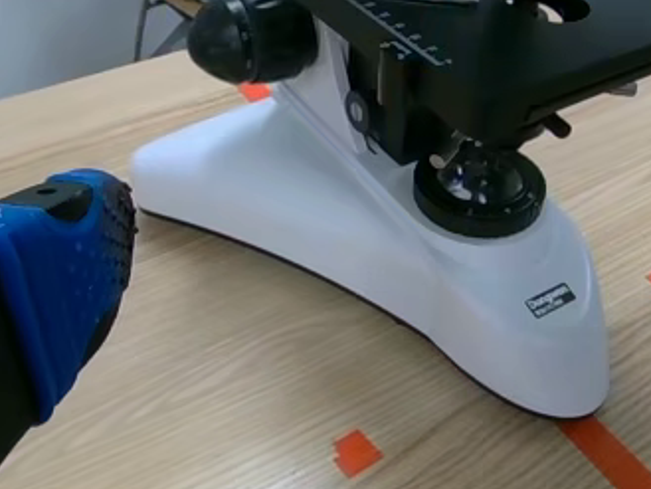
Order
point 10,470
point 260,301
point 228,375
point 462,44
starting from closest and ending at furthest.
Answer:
point 462,44
point 10,470
point 228,375
point 260,301

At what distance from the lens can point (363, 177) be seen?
398mm

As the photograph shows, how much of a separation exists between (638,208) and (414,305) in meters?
0.198

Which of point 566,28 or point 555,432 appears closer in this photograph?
point 566,28

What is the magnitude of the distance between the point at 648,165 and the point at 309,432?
31.1 cm

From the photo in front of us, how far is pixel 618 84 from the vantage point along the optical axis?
279mm

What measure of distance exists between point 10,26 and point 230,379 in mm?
1313

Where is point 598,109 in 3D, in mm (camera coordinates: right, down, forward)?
(207, -102, 577)

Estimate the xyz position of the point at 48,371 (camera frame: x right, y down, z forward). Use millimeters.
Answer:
(-35, 16, 102)

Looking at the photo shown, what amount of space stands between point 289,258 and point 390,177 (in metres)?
0.079

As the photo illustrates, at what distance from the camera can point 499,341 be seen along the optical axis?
1.155 feet

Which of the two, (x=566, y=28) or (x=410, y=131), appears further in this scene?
(x=410, y=131)

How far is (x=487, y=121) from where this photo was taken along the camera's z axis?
25.3cm

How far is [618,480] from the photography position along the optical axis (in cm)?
35.2

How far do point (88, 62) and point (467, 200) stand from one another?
1417 millimetres

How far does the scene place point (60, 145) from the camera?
1.785 feet

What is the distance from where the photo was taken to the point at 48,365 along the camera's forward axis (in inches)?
4.01

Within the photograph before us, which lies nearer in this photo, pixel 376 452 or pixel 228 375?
pixel 376 452

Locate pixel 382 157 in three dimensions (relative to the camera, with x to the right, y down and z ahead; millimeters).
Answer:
(30, -45, 401)

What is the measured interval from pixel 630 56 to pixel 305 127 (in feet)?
0.671

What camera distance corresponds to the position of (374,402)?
38.5 cm

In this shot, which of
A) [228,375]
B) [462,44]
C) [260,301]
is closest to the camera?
[462,44]

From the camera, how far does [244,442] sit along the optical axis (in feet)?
1.213
